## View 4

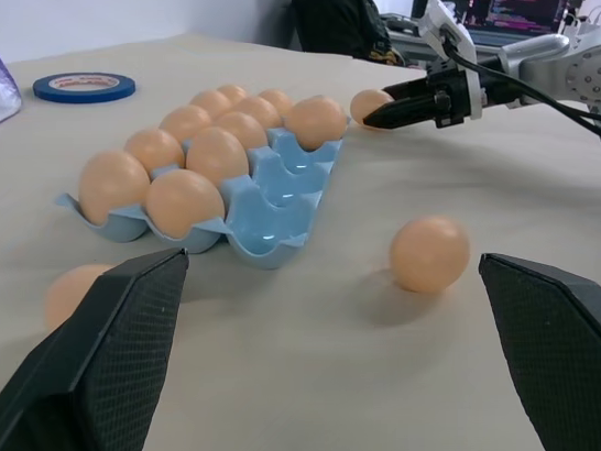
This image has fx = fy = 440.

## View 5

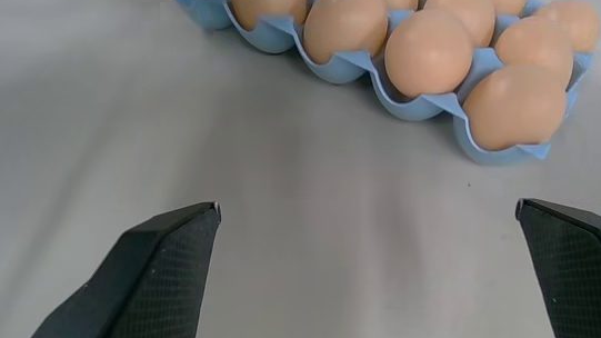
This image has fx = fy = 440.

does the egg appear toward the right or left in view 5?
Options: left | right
right
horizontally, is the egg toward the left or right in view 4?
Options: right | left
left
